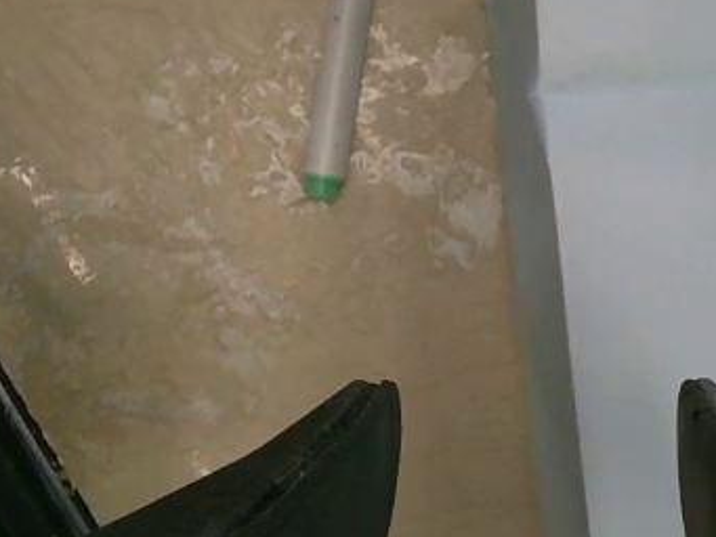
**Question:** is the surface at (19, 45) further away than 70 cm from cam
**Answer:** No.

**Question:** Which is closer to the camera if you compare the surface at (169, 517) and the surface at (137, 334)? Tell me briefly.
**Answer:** The surface at (169, 517), by the look of it.

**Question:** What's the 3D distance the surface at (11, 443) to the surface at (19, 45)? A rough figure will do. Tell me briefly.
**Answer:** Roughly 12 cm.

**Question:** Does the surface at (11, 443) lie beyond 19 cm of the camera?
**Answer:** Yes.

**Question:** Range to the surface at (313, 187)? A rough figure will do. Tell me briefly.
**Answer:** I'd estimate 29 cm.

